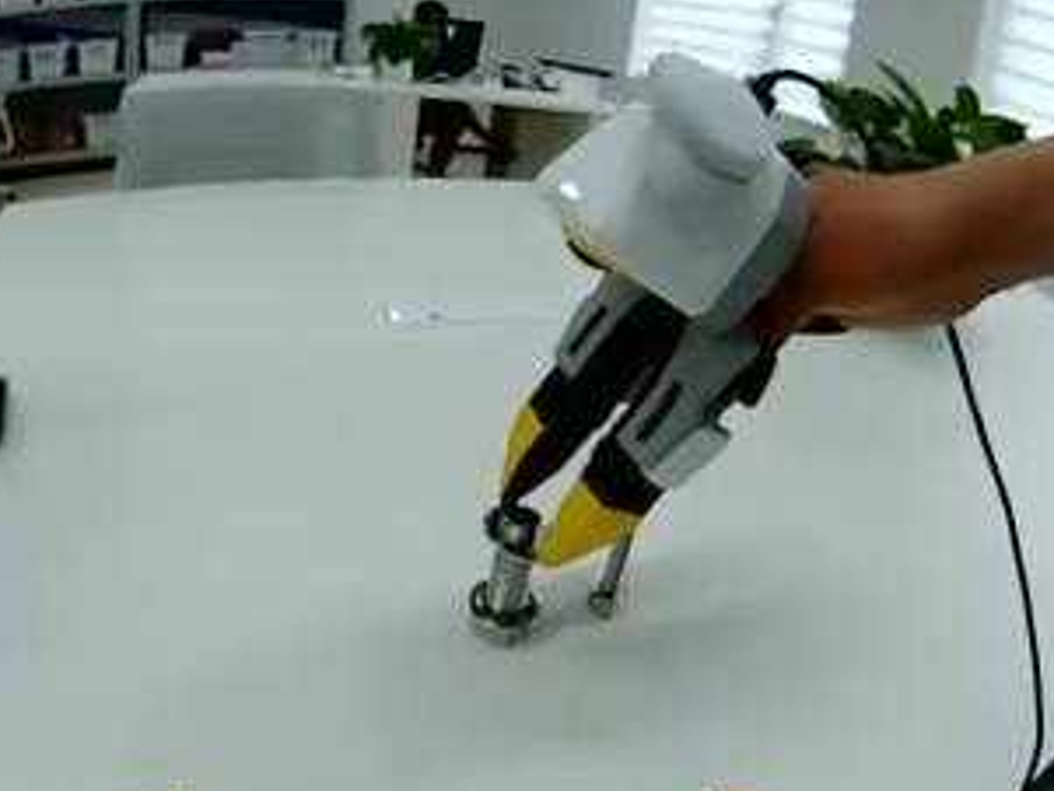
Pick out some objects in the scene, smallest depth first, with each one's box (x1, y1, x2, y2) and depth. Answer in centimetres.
- green potted plant: [749, 66, 1026, 172], 78.7 cm
- green potted plant: [361, 14, 431, 74], 292.4 cm
- white storage bin: [25, 38, 67, 84], 355.7 cm

